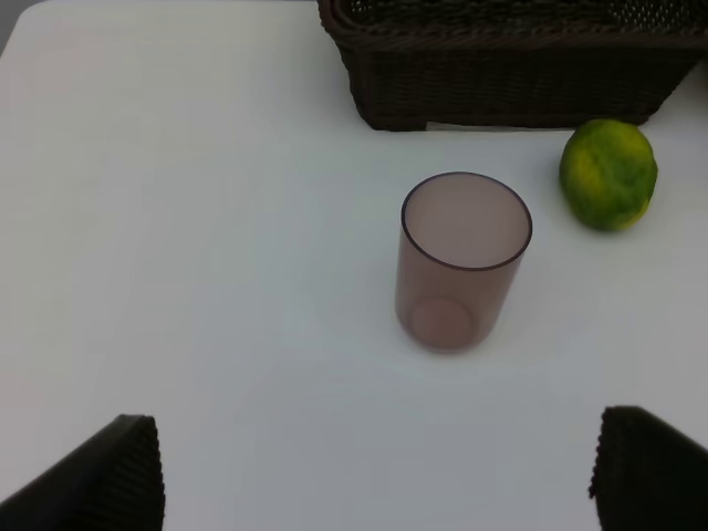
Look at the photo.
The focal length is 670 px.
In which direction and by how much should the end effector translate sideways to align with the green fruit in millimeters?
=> right by 157 millimeters
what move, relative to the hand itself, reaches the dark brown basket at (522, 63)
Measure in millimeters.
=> right by 110 millimeters; up by 24 millimeters; forward by 377 millimeters
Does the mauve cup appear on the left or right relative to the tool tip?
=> right
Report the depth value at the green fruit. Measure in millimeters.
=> 430 millimeters
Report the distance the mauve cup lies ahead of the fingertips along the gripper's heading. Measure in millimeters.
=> 244 millimeters
